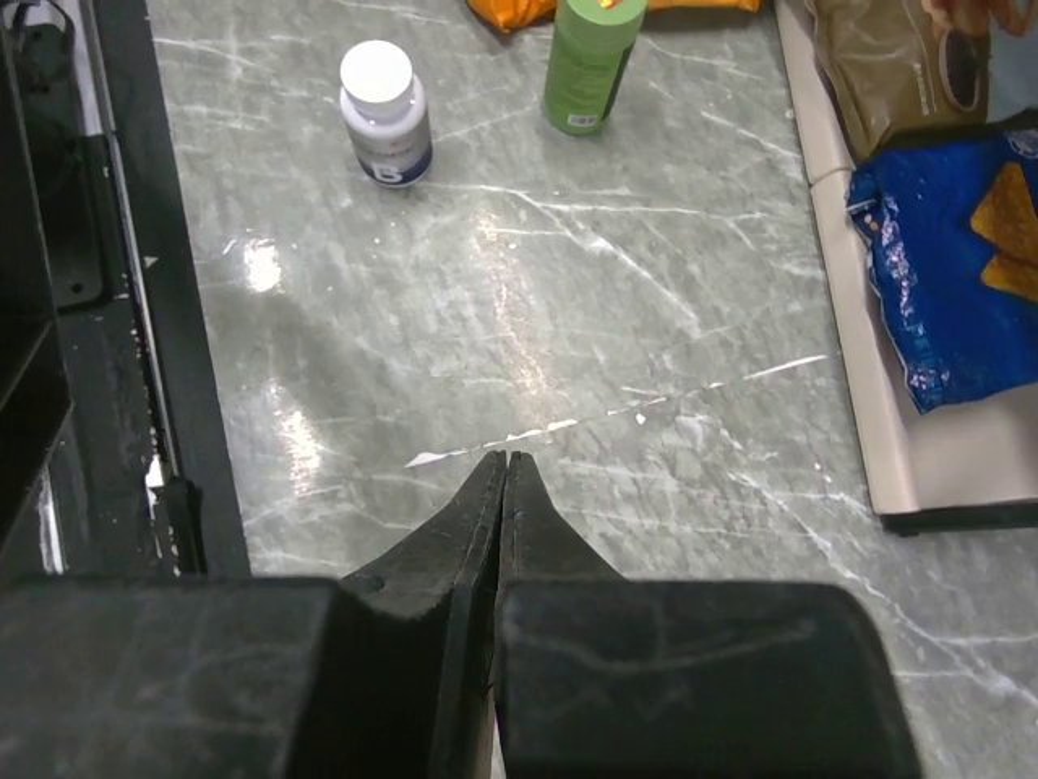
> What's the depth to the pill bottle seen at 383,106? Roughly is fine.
About 0.35 meters
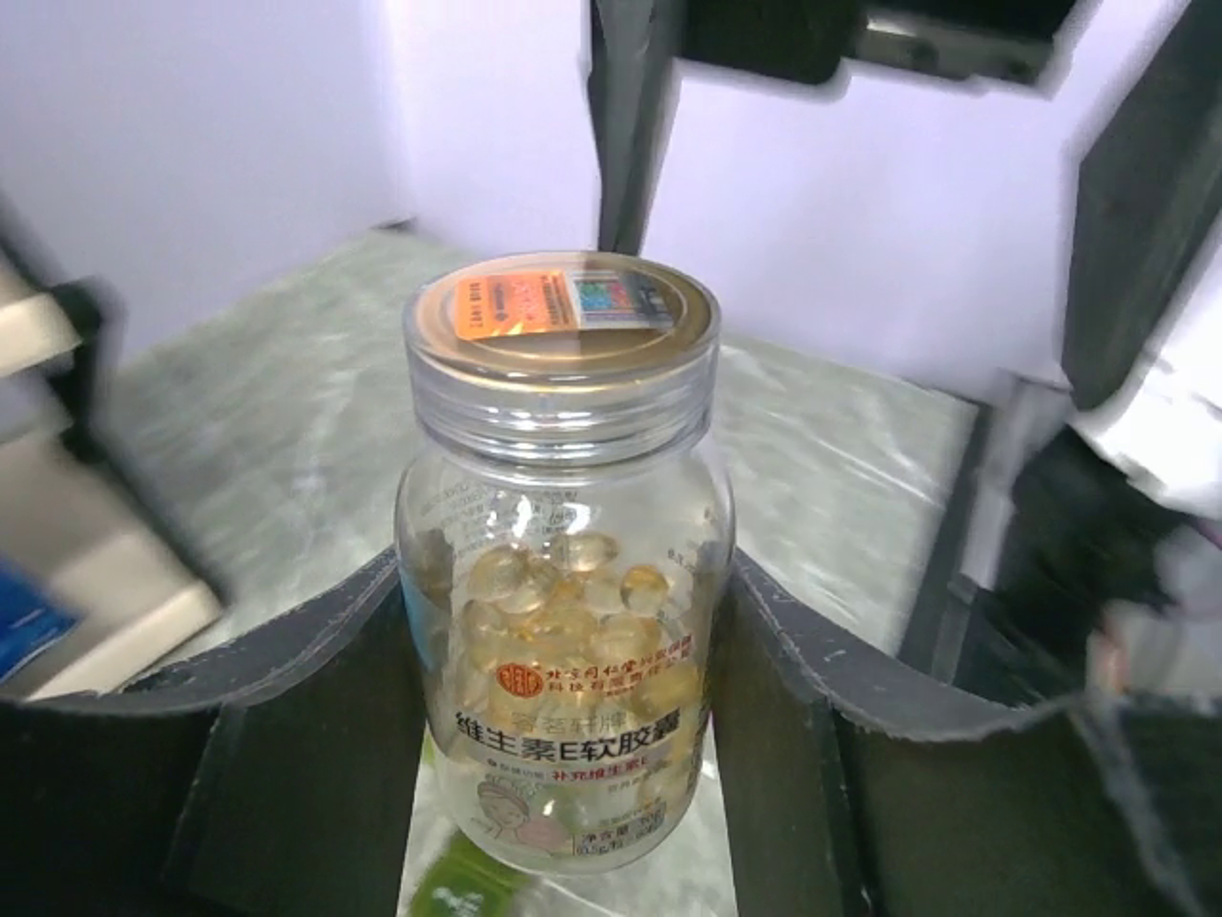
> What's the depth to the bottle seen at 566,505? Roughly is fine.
About 0.09 meters
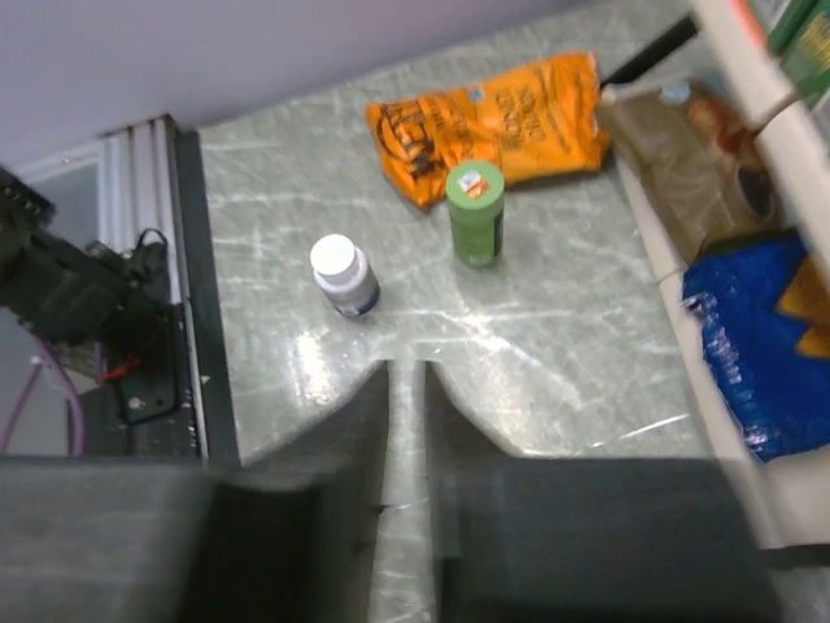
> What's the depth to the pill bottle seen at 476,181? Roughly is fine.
About 0.43 meters
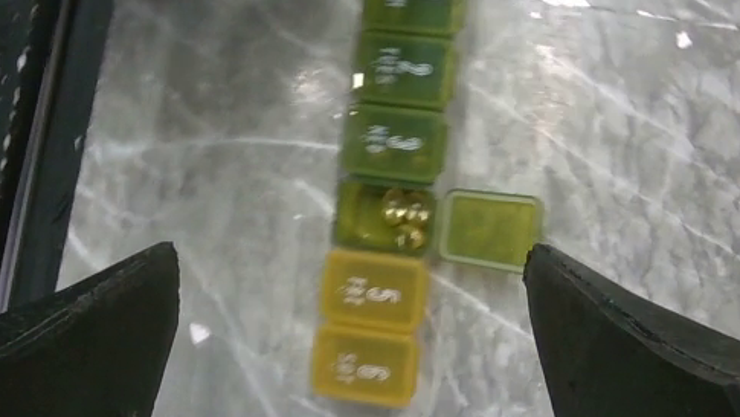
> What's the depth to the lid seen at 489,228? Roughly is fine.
About 0.23 meters
